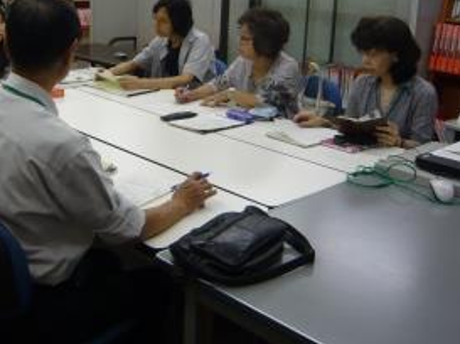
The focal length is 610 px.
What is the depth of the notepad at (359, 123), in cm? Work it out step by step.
Endpoints: (334, 122), (383, 124)
Real span ≈ 19.7 cm
Apparent span = sqrt((383 - 334)^2 + (124 - 122)^2) = 49 px
Depth = focal length * real span / apparent span = 610 * 19.7 / 49 = 245.2 cm
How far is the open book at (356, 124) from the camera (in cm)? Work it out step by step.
Endpoints: (334, 122), (383, 124)
Real span ≈ 19.7 cm
Apparent span = sqrt((383 - 334)^2 + (124 - 122)^2) = 49 px
Depth = focal length * real span / apparent span = 610 * 19.7 / 49 = 245.2 cm
